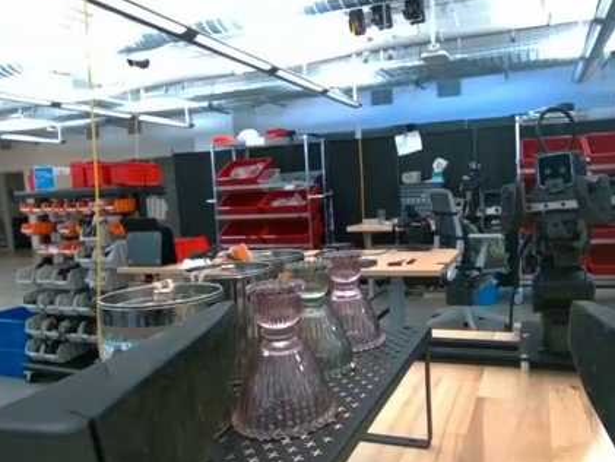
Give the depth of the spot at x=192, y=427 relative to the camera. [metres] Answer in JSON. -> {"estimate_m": 0.09}
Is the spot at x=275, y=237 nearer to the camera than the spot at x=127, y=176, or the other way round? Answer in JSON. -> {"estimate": "spot at x=127, y=176"}
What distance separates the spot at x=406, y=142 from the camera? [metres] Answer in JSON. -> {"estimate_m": 4.89}
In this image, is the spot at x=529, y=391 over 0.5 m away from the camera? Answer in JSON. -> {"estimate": true}
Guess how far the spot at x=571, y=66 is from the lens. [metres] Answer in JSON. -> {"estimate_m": 4.60}
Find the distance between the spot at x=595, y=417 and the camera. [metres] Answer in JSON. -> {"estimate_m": 0.53}
